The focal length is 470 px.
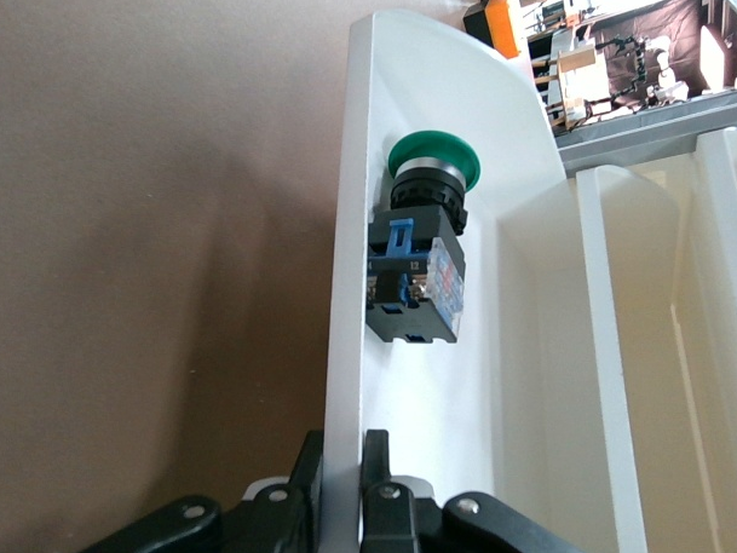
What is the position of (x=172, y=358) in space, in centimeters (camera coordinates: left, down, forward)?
(8.0, 3.4, 19.2)

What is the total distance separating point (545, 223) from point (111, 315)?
268 millimetres

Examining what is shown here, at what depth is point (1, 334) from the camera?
142 millimetres

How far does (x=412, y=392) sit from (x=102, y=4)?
0.659 ft

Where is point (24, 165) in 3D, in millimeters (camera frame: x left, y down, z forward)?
(111, -36, 153)

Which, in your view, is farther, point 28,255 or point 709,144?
point 709,144

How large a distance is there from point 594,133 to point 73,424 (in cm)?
32.7

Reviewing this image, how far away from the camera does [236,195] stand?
0.236 meters

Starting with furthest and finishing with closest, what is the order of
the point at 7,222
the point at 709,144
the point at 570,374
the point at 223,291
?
the point at 570,374 > the point at 709,144 > the point at 223,291 > the point at 7,222

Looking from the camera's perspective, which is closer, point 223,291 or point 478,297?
point 223,291

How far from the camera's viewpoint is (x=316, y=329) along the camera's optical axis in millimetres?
281

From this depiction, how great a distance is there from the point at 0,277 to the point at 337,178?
0.211 meters

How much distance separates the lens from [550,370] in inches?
12.34

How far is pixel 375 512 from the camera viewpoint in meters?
0.107

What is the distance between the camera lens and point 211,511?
11.0 cm

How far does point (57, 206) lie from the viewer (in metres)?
0.160

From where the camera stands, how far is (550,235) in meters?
0.326

